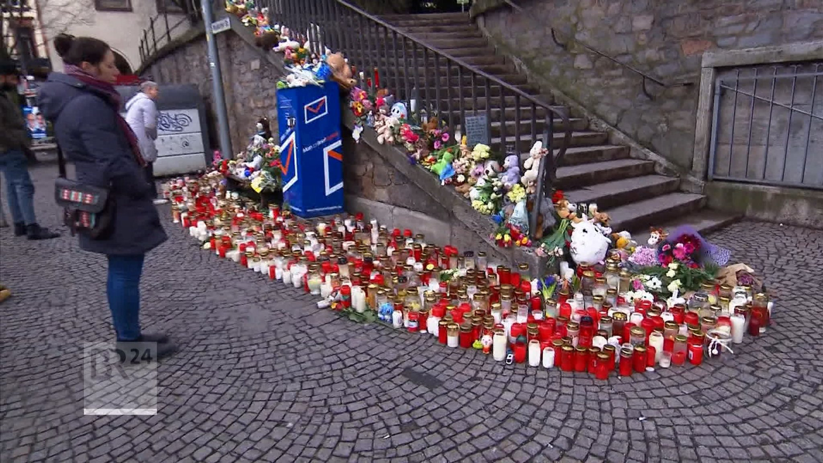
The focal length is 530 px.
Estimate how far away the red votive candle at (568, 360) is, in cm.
310.5
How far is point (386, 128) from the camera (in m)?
5.273
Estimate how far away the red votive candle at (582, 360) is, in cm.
308.2
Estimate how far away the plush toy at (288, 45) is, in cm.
641.8
